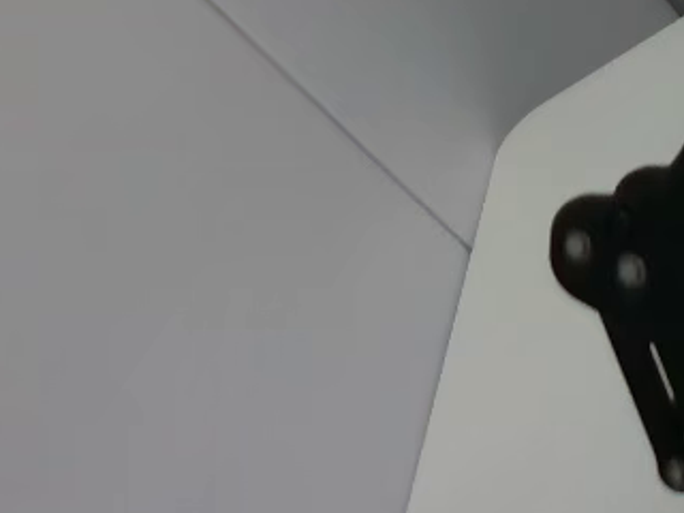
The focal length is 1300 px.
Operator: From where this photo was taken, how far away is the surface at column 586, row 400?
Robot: That's 38.7 centimetres.
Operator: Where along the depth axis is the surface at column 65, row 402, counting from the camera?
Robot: It's about 38.1 centimetres away.
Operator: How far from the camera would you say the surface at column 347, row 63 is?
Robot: I'd estimate 49.4 centimetres.
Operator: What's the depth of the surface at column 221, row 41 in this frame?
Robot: That's 45.0 centimetres.
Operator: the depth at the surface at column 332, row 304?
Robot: The camera is 46.2 centimetres from the surface at column 332, row 304.
